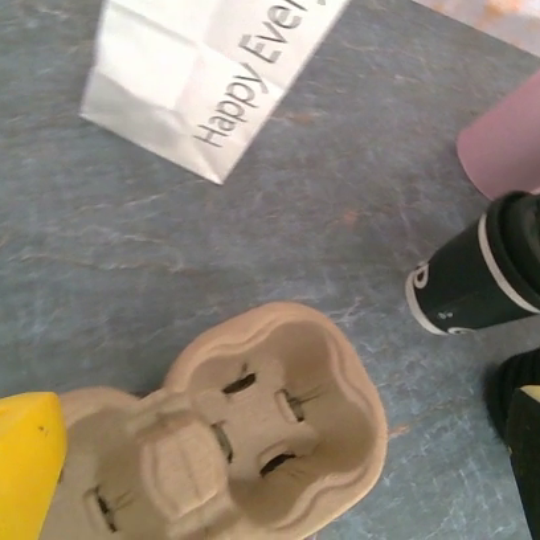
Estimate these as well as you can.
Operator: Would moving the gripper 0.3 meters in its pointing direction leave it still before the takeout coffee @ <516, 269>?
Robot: no
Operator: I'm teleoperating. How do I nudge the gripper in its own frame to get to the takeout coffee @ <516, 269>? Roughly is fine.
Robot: 0.15 meters right, 0.10 meters down, 0.21 meters forward
